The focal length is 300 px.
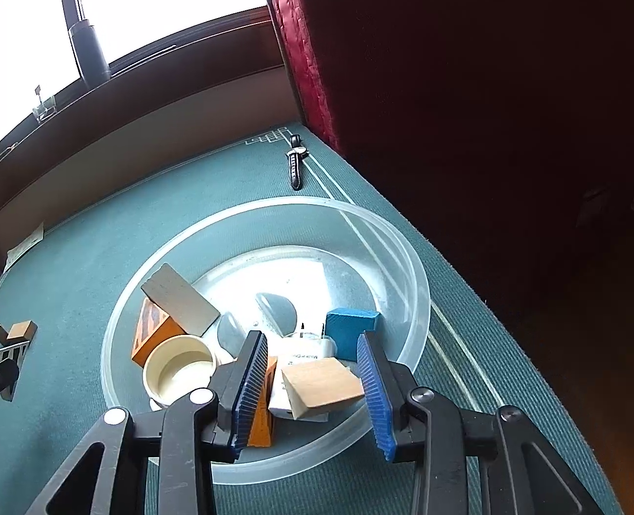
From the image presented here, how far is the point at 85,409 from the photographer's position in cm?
16.9

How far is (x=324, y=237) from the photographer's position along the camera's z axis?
259 mm

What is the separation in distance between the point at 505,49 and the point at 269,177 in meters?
0.495

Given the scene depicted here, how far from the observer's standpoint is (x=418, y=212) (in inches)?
19.96

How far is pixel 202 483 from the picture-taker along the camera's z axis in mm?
46

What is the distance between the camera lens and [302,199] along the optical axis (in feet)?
0.867

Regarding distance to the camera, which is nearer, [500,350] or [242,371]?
[242,371]

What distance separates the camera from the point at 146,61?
0.460m

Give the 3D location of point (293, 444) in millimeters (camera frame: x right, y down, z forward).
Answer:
(-13, 101, 141)

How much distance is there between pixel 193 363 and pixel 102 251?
29.8cm

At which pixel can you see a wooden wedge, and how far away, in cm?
(320, 386), 12.5 cm

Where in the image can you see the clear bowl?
[391, 239]

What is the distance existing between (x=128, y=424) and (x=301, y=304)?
16.3 cm

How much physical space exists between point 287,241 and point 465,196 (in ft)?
1.335

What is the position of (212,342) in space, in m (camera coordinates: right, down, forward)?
(-0.076, 0.062, 0.205)

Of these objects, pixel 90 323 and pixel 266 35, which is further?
pixel 266 35

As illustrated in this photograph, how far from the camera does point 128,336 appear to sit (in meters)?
0.196

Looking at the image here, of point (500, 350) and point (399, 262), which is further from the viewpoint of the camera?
point (399, 262)

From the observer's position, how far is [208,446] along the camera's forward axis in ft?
0.202
